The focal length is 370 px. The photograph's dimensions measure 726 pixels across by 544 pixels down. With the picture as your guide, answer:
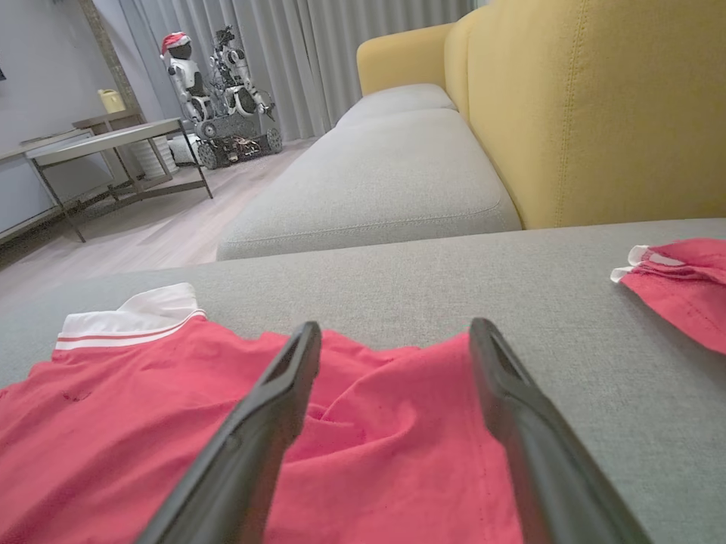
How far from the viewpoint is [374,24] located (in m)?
3.274

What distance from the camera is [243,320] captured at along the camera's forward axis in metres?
0.349

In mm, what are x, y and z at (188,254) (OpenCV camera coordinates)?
(-726, -71, 1625)

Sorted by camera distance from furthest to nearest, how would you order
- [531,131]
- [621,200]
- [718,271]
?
[531,131]
[621,200]
[718,271]

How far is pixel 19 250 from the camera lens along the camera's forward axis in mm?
2262

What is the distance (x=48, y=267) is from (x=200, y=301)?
6.516ft

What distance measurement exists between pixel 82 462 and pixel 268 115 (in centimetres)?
349.0

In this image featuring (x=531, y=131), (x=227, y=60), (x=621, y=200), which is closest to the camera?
(x=621, y=200)

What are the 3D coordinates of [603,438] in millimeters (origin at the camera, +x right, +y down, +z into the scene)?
(128, 88, 182)

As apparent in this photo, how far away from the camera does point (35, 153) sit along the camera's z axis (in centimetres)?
206.9

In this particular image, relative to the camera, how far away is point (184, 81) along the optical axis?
11.031ft

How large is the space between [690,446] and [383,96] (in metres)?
2.355

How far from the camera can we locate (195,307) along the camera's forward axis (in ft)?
1.191

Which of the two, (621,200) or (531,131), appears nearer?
(621,200)

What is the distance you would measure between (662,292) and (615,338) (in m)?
0.041

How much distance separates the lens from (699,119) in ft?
1.414

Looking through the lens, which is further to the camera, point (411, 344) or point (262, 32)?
point (262, 32)

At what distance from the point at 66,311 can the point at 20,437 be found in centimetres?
24.3

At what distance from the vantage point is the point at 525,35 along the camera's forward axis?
1.882 ft

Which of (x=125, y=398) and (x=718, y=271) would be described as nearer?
(x=718, y=271)

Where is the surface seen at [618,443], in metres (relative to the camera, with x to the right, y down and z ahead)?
(0.133, 0.090, 0.177)

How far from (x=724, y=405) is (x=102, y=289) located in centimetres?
63.5

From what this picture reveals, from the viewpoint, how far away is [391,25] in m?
3.258
